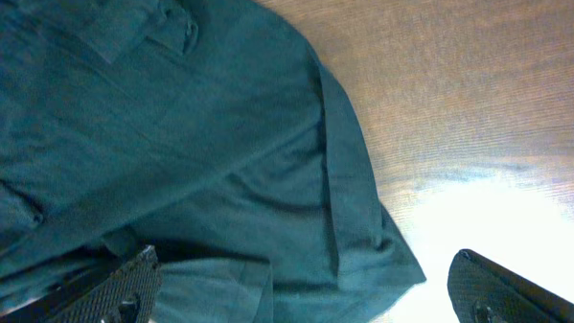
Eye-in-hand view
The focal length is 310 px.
Q: Figure out the distance from the fingertips to the fabric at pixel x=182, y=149. (Unit: inches)
A: 10.4 inches
